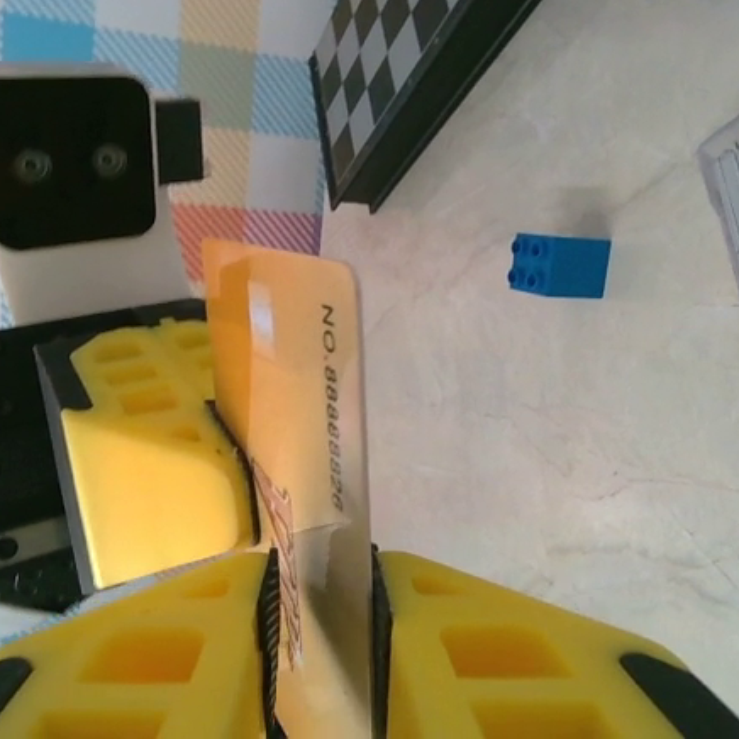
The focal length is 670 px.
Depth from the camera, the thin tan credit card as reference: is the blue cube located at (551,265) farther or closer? farther
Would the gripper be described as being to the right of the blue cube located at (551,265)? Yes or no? No.
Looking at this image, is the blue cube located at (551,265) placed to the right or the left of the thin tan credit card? right
